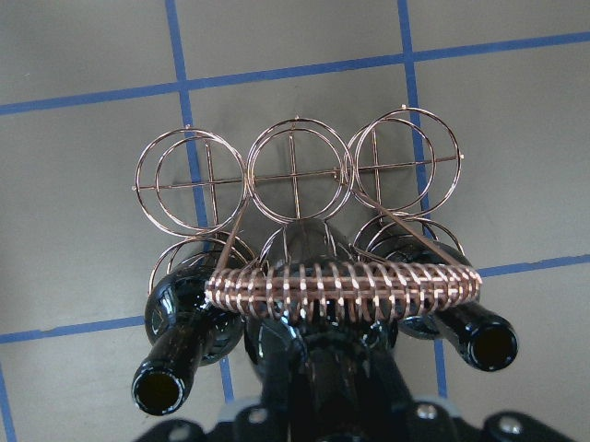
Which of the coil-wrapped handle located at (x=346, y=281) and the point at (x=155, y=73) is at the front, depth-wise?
coil-wrapped handle located at (x=346, y=281)

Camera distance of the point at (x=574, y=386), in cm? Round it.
48

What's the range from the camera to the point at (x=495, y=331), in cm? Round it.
21

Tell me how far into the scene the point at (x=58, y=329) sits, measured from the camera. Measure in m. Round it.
0.46

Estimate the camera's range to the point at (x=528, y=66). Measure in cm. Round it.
45

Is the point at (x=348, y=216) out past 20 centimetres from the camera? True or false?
true

